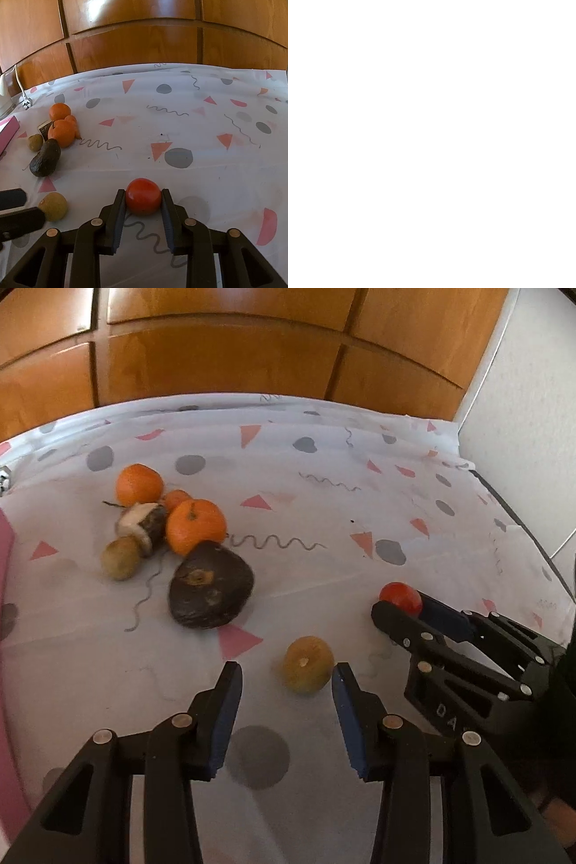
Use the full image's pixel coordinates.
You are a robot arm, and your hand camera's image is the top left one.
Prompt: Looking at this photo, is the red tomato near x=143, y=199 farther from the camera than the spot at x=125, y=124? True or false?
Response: False.

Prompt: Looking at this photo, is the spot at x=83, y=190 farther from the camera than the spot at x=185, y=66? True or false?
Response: False.

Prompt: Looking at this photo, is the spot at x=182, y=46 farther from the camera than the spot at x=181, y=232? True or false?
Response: True.

